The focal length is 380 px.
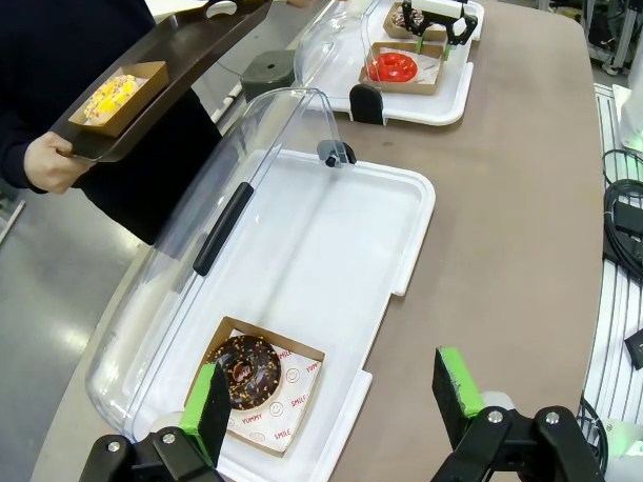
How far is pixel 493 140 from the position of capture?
21.71 inches

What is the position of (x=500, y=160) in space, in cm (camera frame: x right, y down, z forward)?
(27.2, -12.4, 53.0)

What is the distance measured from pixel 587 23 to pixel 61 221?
3.477 meters

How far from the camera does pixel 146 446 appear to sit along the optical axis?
0.284ft

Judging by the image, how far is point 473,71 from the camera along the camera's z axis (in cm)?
64.0

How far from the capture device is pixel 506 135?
0.551 metres

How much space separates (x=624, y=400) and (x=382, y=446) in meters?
0.425

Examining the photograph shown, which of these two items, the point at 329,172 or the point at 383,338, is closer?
the point at 383,338

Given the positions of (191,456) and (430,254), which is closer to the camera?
(191,456)

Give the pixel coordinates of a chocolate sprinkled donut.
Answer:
[246,369]

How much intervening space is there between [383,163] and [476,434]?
0.519 metres

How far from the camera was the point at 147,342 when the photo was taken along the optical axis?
12.17 inches

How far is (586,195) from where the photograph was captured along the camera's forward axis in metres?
0.469

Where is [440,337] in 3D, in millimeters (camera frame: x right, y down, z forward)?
(141, 114, 428)

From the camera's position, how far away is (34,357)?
1604 mm

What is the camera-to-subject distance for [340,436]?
0.374 meters

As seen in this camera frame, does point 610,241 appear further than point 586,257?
Yes

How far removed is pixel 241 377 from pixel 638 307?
2.160ft
